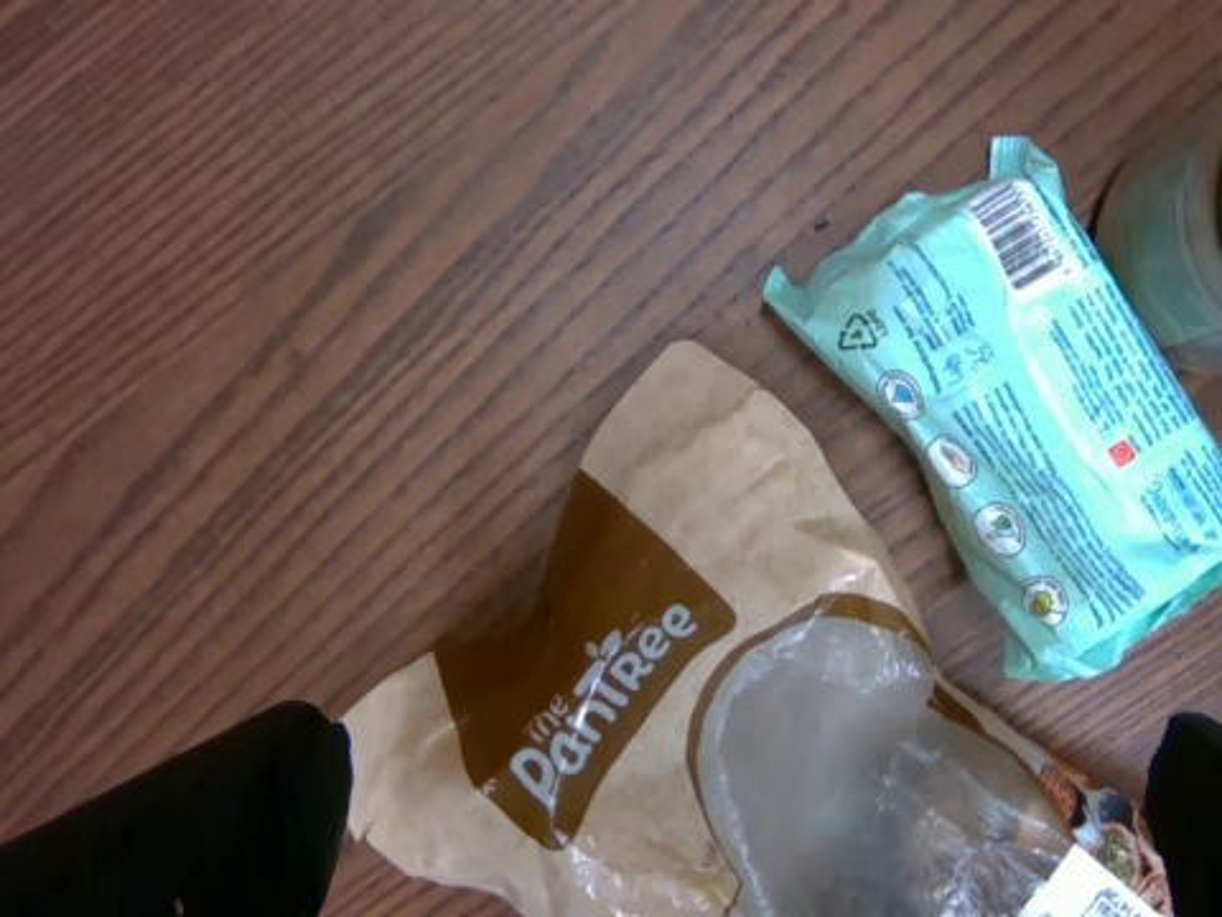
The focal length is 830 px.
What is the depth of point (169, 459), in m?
0.22
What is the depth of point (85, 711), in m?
0.23
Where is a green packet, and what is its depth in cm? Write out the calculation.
Location: (963, 314)
Opposite edges: (895, 206), (1145, 632)
Size in pixels = sqrt((1145 - 895)^2 + (632 - 206)^2) = 494 px
Physical size ≈ 12.2 cm
Depth = focal length * physical size / size in pixels = 830 * 12.2 / 494 = 20.5 cm
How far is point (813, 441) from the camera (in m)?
0.21
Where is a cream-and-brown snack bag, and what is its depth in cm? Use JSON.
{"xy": [709, 750], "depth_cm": 20.9}
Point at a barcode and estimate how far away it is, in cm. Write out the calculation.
Location: (1014, 217)
Opposite edges: (998, 190), (1043, 279)
Size in pixels = sqrt((1043 - 998)^2 + (279 - 190)^2) = 100 px
Physical size ≈ 2.4 cm
Depth = focal length * physical size / size in pixels = 830 * 2.4 / 100 = 19.9 cm
